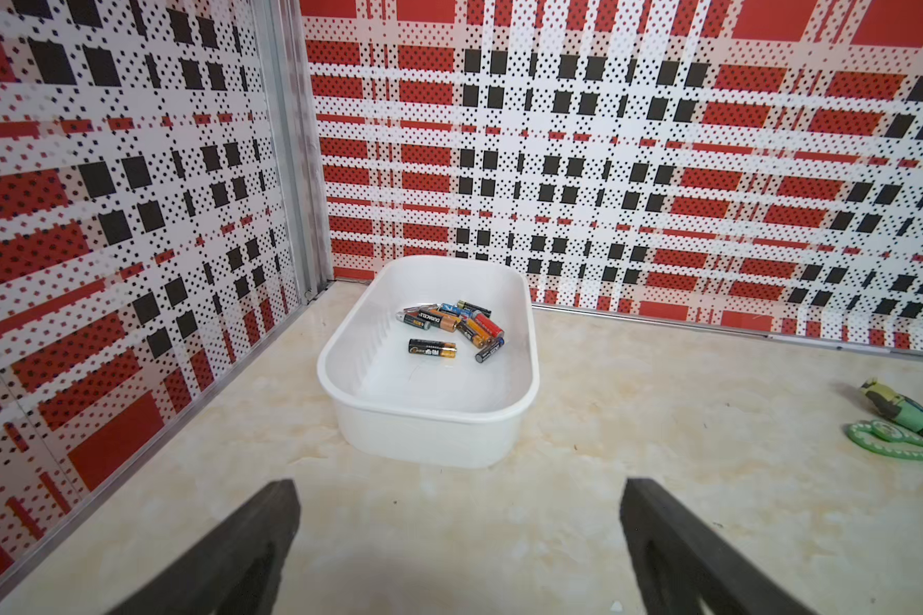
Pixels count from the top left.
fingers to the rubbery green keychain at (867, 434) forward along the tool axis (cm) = 17
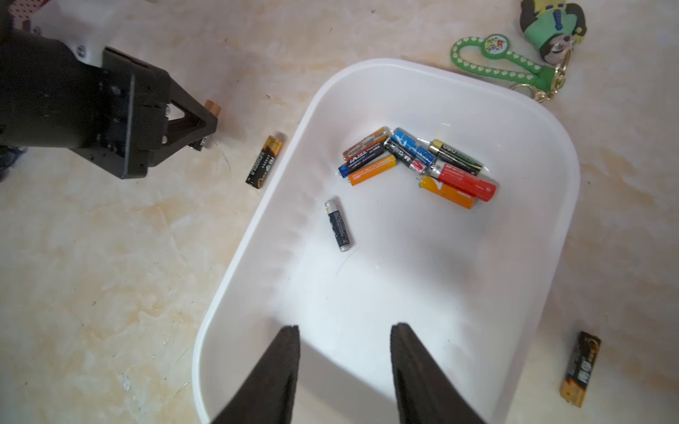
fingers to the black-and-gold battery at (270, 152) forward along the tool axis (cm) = 17
